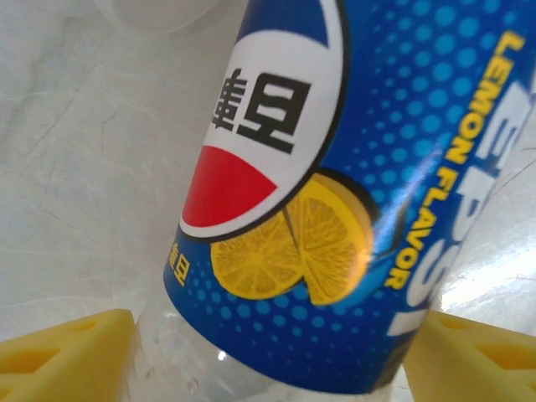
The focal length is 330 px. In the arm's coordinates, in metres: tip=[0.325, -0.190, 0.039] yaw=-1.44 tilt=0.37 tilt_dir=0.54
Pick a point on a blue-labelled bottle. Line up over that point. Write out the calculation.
Blue-labelled bottle: at (335, 167)
Spot straight below the gripper: (274, 296)
Gap right in the image: about 0.017 m
Gap up in the image: about 0.045 m
Image right, in the arm's axes = (cos(yaw), sin(yaw)) = (cos(-1.44), sin(-1.44)) = (0.130, -0.991)
Image up, in the arm's axes = (-sin(yaw), cos(yaw)) = (0.991, 0.130)
Move = gap right * image right + gap up * image up = 0.017 * (0.130, -0.991) + 0.045 * (0.991, 0.130) = (0.047, -0.011) m
New position = tip + move = (0.325, -0.190) + (0.047, -0.011) = (0.372, -0.201) m
Distance to move = sqrt(0.047^2 + (-0.011)^2) = 0.048 m
Lined up before moving (within 0.02 m)? 0.048 >= 0.02, so no
